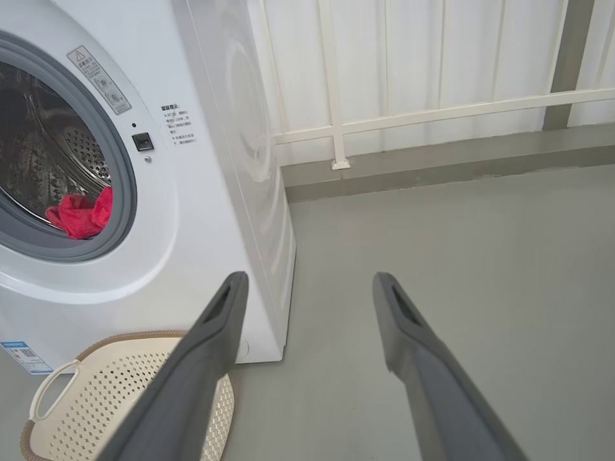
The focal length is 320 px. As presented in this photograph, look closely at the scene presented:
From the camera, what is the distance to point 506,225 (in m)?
0.86

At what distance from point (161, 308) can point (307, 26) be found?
1.00 metres

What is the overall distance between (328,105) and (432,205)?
20.96 inches

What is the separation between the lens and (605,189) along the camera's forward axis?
2.963 feet

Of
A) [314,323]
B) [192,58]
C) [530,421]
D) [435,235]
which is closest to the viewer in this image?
[192,58]

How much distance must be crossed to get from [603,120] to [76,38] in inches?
61.46

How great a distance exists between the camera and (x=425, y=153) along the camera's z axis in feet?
3.98

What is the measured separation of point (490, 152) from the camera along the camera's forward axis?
111.6 centimetres

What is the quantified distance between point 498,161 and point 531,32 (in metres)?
0.44

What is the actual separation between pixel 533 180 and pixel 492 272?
1.678 ft

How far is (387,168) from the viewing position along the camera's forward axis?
1.17 m

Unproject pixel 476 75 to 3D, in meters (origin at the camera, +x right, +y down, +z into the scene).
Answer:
(0.602, -0.554, 1.116)

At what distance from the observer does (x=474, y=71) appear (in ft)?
3.64

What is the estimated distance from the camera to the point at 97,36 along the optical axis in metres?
0.32

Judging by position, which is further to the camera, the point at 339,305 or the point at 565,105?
the point at 565,105

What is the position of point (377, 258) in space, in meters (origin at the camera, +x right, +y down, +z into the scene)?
(0.186, 0.075, 0.836)

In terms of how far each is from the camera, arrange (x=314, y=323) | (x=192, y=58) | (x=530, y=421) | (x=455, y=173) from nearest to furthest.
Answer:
(x=192, y=58) → (x=530, y=421) → (x=314, y=323) → (x=455, y=173)

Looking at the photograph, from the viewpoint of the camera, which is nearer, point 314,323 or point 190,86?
point 190,86

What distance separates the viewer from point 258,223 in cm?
53.8

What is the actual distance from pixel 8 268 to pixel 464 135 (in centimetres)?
144.7

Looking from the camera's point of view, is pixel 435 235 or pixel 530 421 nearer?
pixel 530 421

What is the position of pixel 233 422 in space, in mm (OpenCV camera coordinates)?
(-126, 328, 528)

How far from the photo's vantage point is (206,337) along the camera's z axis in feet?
0.23
